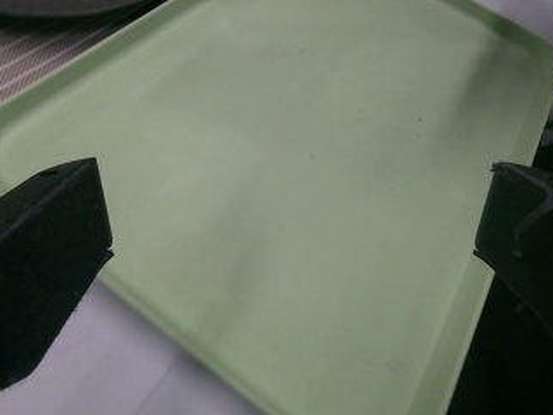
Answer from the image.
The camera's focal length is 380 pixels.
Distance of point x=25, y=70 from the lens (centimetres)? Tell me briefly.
Roughly 22.1 cm.
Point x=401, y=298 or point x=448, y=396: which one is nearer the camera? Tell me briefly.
I'd say point x=448, y=396.
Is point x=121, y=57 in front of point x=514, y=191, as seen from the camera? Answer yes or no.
No.
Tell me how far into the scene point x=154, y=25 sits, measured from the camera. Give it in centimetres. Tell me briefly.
It's roughly 25.2 cm from the lens.
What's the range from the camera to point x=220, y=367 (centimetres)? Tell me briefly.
The camera is 15.6 cm from point x=220, y=367.
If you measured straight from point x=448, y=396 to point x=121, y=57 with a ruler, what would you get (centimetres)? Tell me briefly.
Roughly 26.3 cm.
